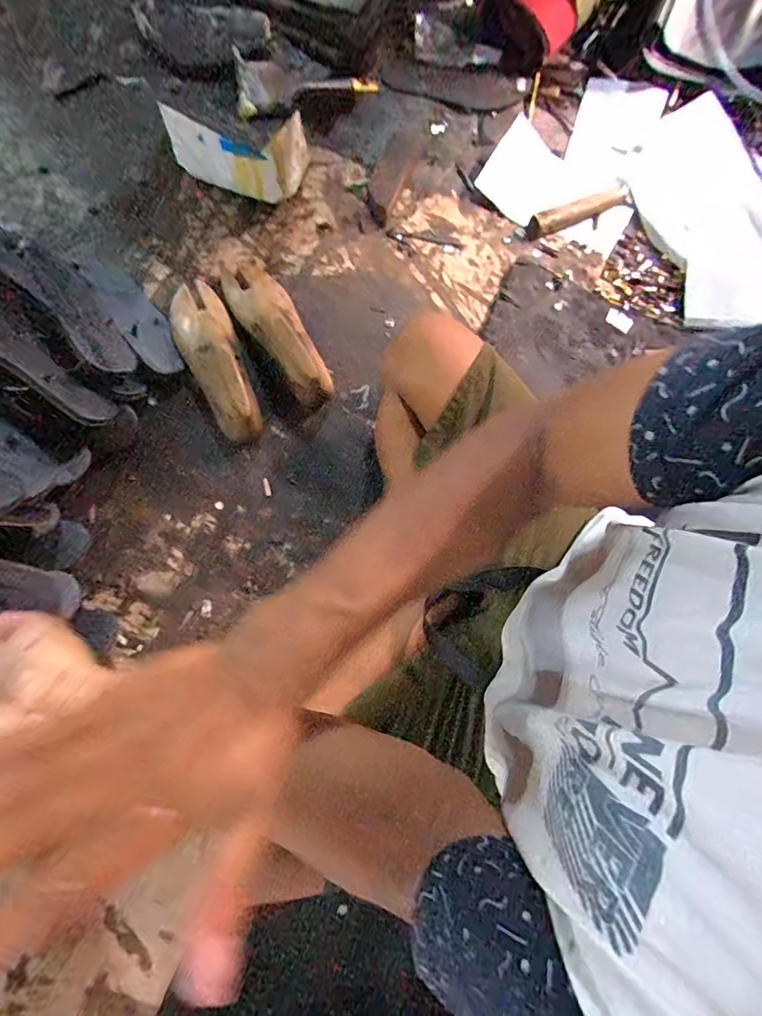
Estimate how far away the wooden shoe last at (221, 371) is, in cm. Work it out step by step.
Endpoints: (180, 285), (257, 439)
Physical span ≈ 23.9 cm
Span in pixels = √((257 - 180)² + (439 - 285)²) = 172 px
Focal length ≈ 460 px
Depth = focal length · physical span / span in pixels = 460 · 23.9 / 172 = 63.9 cm
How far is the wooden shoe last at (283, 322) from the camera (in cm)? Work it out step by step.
Endpoints: (225, 259), (331, 397)
Physical span ≈ 25.0 cm
Span in pixels = √((331 - 225)² + (397 - 259)²) = 174 px
Depth = focal length · physical span / span in pixels = 460 · 25.0 / 174 = 66.1 cm
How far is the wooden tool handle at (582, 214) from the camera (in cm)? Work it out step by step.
Endpoints: (524, 231), (628, 194)
Physical span ≈ 17.1 cm
Span in pixels = √((628 - 524)² + (231 - 194)²) = 110 px
Depth = focal length · physical span / span in pixels = 460 · 17.1 / 110 = 71.5 cm
